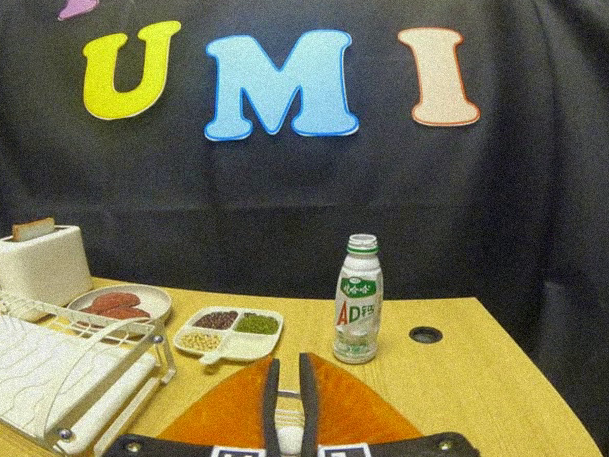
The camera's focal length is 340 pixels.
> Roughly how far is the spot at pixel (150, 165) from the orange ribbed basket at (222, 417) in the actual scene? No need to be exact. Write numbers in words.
seven hundred eighty millimetres
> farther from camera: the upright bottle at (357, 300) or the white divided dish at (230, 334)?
the white divided dish
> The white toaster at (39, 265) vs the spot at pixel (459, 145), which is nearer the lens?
the white toaster at (39, 265)
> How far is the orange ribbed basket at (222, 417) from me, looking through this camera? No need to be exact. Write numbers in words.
eighty-eight millimetres
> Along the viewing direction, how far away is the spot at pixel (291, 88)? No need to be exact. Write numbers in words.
seven hundred one millimetres
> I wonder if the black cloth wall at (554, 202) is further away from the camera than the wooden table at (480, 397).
yes
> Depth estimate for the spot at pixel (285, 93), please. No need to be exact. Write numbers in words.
seven hundred four millimetres
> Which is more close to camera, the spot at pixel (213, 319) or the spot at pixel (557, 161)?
the spot at pixel (213, 319)
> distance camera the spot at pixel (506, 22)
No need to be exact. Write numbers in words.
five hundred ninety-five millimetres
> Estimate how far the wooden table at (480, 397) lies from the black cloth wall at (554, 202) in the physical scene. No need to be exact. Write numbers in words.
five hundred ninety-four millimetres
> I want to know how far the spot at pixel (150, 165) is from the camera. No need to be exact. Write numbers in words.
seven hundred forty-five millimetres
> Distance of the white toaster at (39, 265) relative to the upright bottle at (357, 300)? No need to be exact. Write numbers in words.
five hundred fifty millimetres
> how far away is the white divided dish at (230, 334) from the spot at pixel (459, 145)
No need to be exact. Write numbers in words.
six hundred forty-nine millimetres
